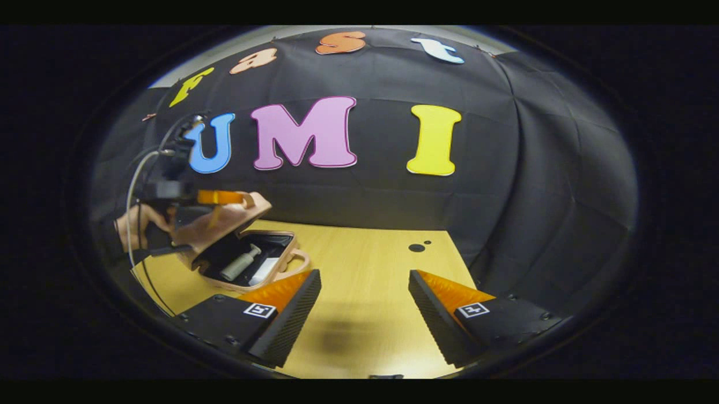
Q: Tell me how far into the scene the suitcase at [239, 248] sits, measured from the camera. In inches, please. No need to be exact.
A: Roughly 19 inches.
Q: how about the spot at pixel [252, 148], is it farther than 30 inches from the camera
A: No
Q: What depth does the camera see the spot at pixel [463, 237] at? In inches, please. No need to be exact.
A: About 25 inches from the camera.
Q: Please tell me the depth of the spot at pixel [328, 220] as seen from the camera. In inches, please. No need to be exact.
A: It's about 27 inches away.
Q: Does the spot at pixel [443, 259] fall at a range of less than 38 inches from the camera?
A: Yes
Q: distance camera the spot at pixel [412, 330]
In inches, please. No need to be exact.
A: The spot at pixel [412, 330] sits about 10 inches away.
